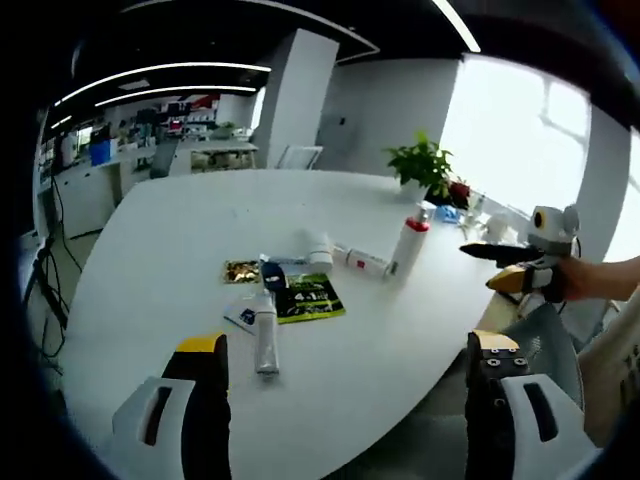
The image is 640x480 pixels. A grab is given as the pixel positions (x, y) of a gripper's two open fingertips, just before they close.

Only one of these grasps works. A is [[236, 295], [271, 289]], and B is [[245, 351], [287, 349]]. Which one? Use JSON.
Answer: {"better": "B", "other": "slips"}

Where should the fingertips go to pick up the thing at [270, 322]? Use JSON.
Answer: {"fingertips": [[248, 328], [285, 328]]}

